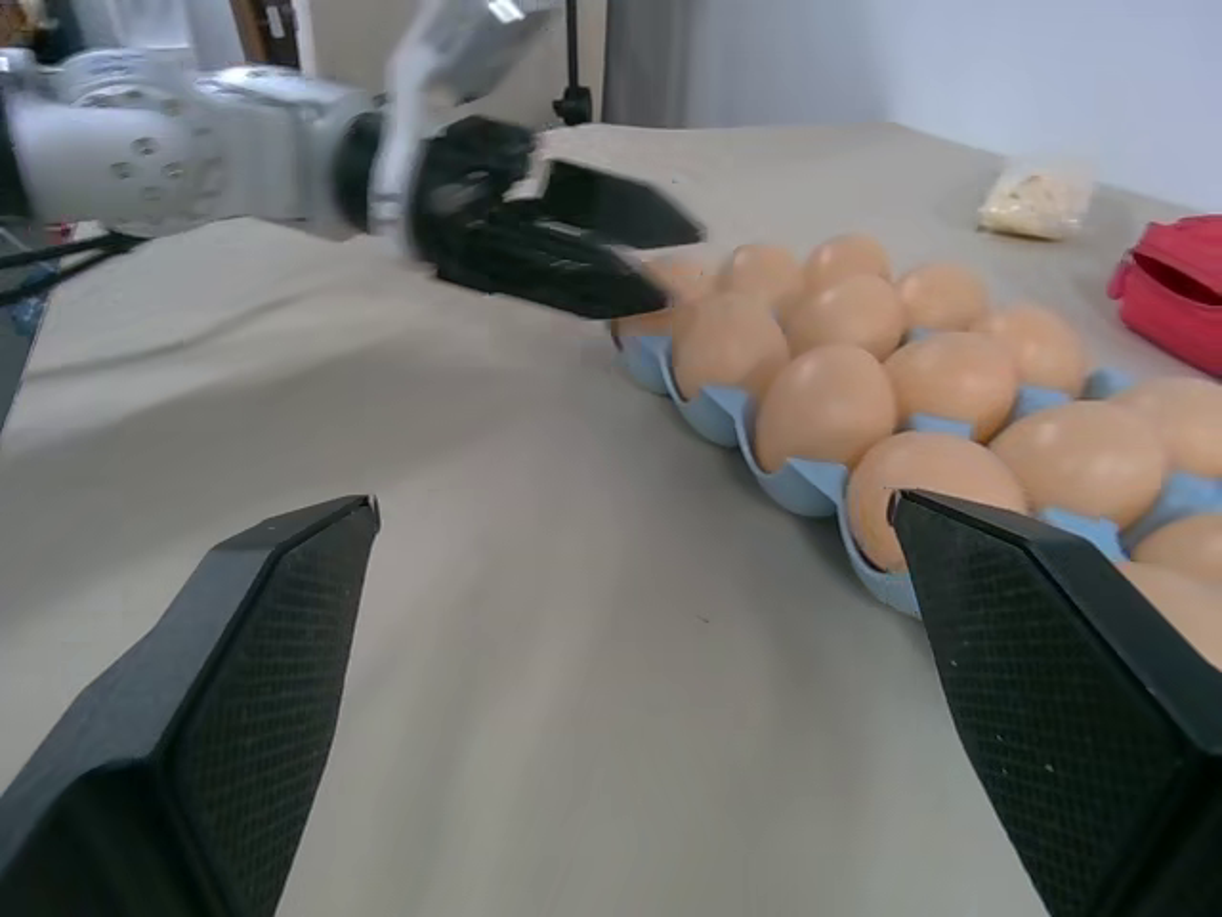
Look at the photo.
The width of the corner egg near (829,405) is 0.040 meters.
